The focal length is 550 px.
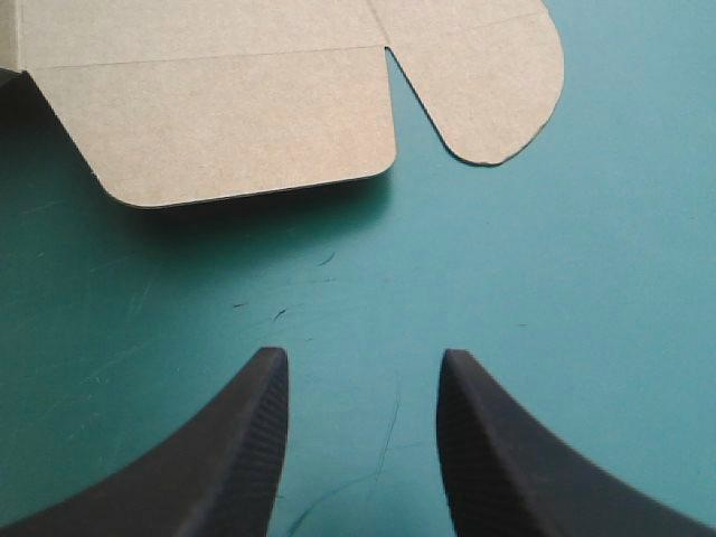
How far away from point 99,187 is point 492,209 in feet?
0.619

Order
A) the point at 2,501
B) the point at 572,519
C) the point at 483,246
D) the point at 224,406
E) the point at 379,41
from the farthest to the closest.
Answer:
the point at 379,41 > the point at 483,246 > the point at 2,501 > the point at 224,406 > the point at 572,519

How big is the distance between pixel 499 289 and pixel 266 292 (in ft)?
0.335

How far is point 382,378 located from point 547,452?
0.147 meters

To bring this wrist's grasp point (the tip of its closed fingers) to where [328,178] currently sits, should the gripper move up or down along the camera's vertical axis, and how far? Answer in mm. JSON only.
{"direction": "up", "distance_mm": 60}

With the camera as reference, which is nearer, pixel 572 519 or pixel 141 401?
pixel 572 519

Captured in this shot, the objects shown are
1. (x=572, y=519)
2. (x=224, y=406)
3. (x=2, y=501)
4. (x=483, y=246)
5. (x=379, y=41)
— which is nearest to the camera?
(x=572, y=519)

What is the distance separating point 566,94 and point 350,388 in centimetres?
19.5

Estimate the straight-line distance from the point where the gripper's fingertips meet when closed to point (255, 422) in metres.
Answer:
0.037

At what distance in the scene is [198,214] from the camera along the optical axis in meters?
0.260

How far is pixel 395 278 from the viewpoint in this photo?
245 mm

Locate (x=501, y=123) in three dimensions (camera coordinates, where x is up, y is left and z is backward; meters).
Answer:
(0.062, -0.075, -0.288)

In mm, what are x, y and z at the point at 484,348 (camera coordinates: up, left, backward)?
(-44, -53, -230)

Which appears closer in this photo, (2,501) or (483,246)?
(2,501)

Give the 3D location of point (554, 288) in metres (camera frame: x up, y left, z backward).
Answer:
(-0.020, -0.087, -0.244)

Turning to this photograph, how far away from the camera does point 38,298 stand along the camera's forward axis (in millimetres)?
239

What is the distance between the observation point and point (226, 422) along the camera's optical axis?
0.086m

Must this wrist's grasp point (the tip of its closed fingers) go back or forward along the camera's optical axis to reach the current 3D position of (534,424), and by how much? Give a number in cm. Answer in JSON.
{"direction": "back", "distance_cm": 3.3}

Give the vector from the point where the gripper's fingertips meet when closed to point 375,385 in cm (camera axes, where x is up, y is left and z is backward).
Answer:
(-2.5, -0.6, -10.0)

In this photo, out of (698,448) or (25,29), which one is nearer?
(698,448)

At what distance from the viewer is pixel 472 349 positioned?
0.230m

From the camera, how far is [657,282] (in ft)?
0.806

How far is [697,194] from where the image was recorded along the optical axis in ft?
0.880

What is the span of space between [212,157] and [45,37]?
0.114 m

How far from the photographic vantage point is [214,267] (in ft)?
0.809

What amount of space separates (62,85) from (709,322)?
1.000 ft

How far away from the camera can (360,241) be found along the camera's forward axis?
0.255 meters
